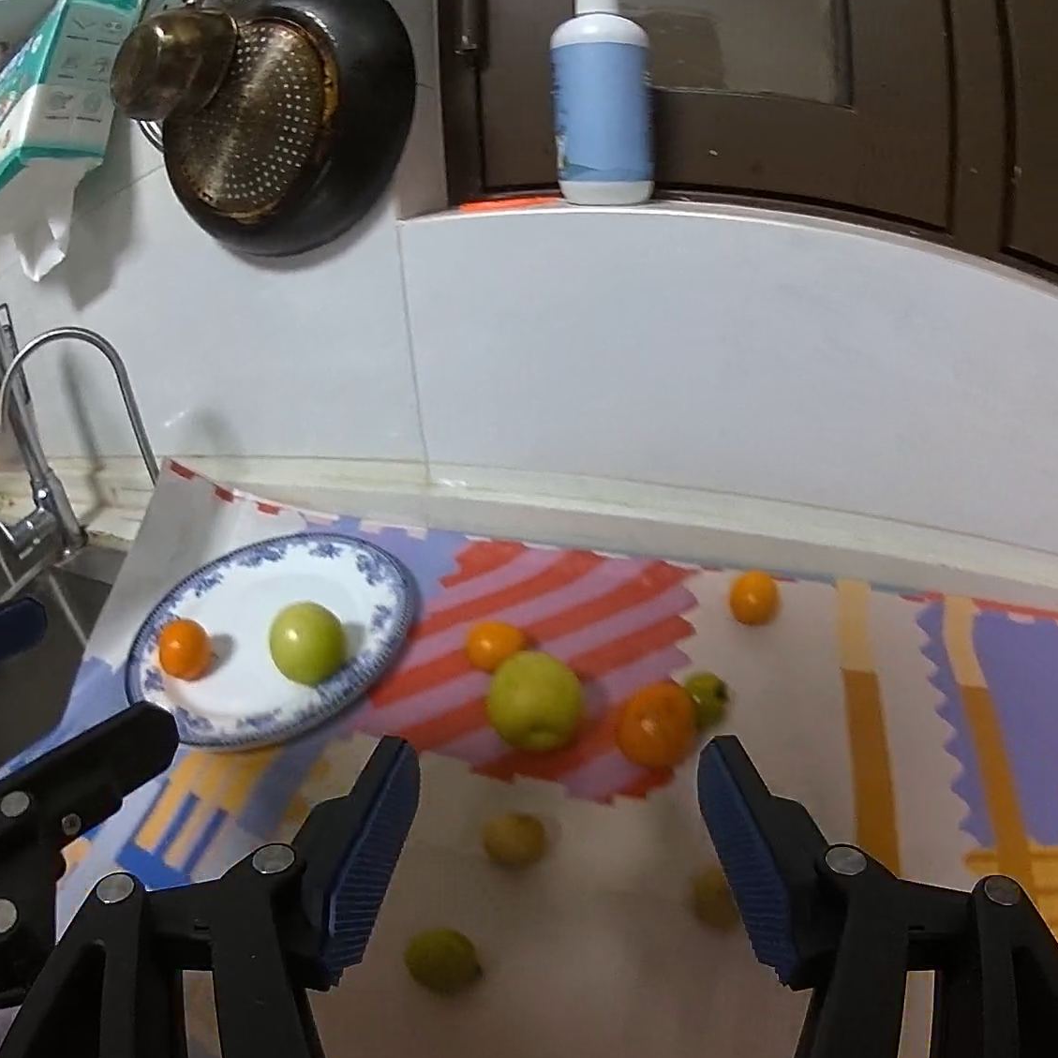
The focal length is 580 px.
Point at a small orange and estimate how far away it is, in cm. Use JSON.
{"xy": [656, 725], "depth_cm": 26.2}
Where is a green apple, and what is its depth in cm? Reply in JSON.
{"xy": [531, 696], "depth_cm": 27.2}
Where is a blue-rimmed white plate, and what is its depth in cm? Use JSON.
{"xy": [240, 705], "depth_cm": 31.5}
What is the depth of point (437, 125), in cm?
30.9
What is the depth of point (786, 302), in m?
0.29
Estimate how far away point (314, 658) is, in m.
0.31
